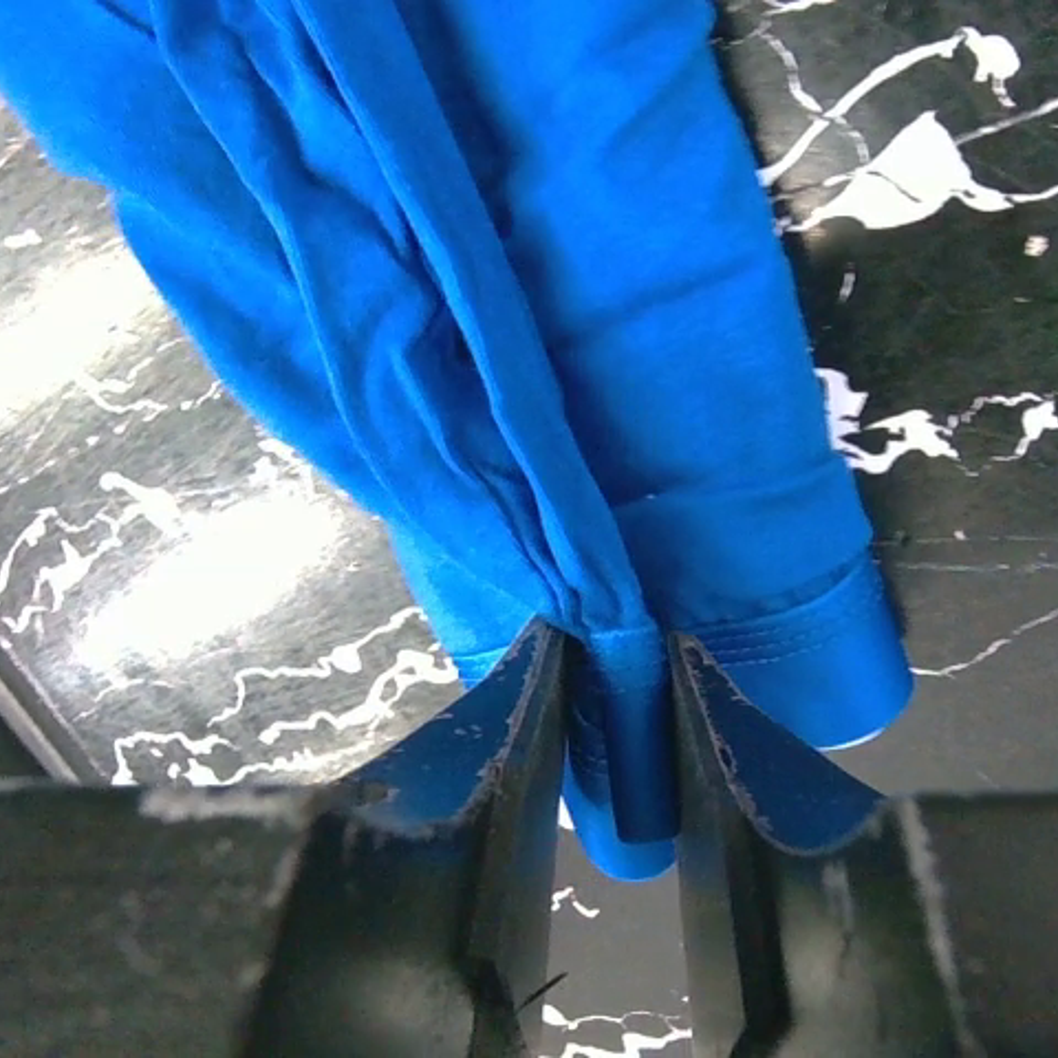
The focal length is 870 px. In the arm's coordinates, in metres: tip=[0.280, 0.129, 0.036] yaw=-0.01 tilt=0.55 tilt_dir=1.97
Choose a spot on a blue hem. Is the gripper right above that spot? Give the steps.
Blue hem: pixel (629, 728)
Going straight down, the gripper lands at: (615, 650)
Offset right in the image ≈ 0.008 m
Offset up in the image ≈ 0.001 m
Image right, in the arm's axes = (cos(yaw), sin(yaw)) = (cos(-0.01), sin(-0.01)) = (1.000, -0.010)
Image up, in the arm's axes = (-sin(yaw), cos(yaw)) = (0.010, 1.000)
Move = offset right × image right + offset up × image up = 0.008 × (1.000, -0.010) + 0.001 × (0.010, 1.000) = (0.008, 0.001) m
New position = tip + move = (0.280, 0.129) + (0.008, 0.001) = (0.288, 0.130) m
Length of the move = √(0.008² + 0.001²) = 0.008 m
Lined up (within 0.02 m)? 0.008 < 0.02, so yes
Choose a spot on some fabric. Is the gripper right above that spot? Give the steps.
Fabric: pixel (486, 287)
Going straight down, the gripper lands at: (615, 650)
Offset right in the image ≈ -0.015 m
Offset up in the image ≈ 0.061 m
Image right, in the arm's axes = (cos(yaw), sin(yaw)) = (cos(-0.01), sin(-0.01)) = (1.000, -0.010)
Image up, in the arm's axes = (-sin(yaw), cos(yaw)) = (0.010, 1.000)
Move = offset right × image right + offset up × image up = -0.015 × (1.000, -0.010) + 0.061 × (0.010, 1.000) = (-0.014, 0.061) m
New position = tip + move = (0.280, 0.129) + (-0.014, 0.061) = (0.266, 0.190) m
Length of the move = √((-0.014)² + 0.061²) = 0.063 m
Lined up (within 0.02 m)? 0.063 ≥ 0.02, so no
